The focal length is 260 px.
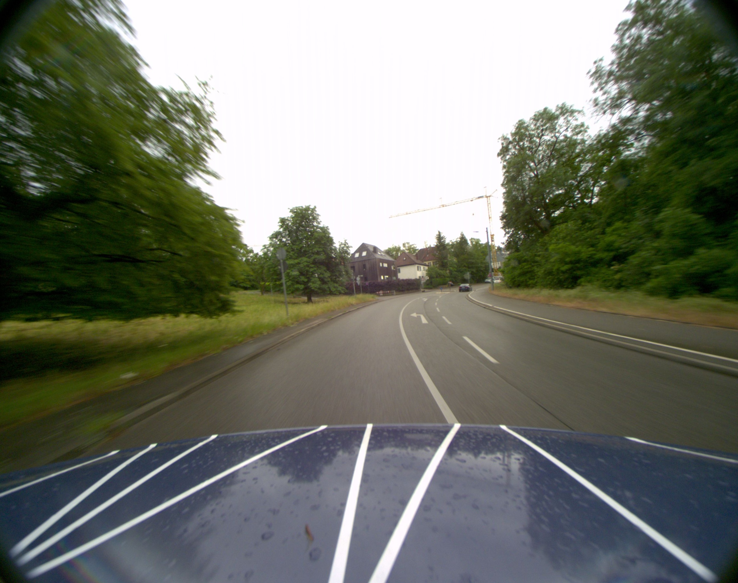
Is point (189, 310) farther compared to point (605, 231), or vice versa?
point (605, 231)

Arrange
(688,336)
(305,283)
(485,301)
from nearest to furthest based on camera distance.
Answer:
1. (688,336)
2. (485,301)
3. (305,283)

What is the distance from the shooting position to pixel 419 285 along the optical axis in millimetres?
58747

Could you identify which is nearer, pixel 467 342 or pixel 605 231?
pixel 467 342

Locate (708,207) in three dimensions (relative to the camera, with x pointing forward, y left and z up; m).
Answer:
(11.74, -15.31, 3.95)

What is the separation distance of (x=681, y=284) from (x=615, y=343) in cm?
692

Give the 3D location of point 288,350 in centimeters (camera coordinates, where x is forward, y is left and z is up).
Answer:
(766, 243, -165)

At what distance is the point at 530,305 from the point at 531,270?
60.0 ft

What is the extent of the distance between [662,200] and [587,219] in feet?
16.4

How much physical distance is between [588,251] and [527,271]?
14237 millimetres

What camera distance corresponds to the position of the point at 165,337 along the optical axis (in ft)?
38.9

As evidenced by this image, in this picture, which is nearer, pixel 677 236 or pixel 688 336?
pixel 688 336

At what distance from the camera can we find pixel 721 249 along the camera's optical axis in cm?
1102

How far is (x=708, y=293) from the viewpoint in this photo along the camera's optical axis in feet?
33.3

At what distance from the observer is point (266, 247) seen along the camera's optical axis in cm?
3131

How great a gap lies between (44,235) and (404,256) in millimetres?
69667

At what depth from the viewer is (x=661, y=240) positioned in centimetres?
1248

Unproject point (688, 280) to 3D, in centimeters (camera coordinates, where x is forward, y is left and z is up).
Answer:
(1007, -1234, 53)

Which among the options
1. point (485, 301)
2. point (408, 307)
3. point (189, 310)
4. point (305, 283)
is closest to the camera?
point (189, 310)

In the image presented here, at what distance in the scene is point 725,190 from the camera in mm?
12169

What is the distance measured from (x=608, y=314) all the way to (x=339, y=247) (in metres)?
30.5

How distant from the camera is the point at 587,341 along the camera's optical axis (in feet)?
24.3

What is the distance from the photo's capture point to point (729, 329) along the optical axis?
6.59 m
